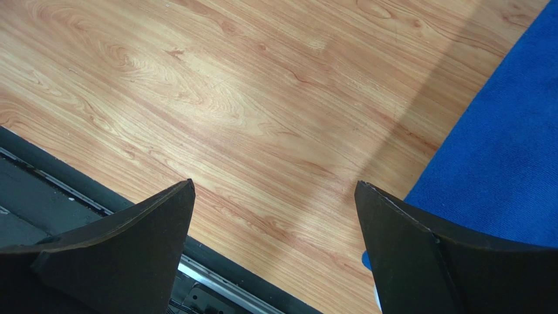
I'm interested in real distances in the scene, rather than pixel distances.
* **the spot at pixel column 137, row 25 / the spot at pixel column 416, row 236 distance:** 40.0 centimetres
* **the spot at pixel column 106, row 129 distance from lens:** 37.4 centimetres
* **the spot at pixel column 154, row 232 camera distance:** 10.2 centimetres
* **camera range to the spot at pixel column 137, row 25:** 35.8 centimetres
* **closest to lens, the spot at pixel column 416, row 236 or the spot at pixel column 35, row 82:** the spot at pixel column 416, row 236
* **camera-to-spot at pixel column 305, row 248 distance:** 36.3 centimetres
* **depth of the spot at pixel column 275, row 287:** 37.5 centimetres
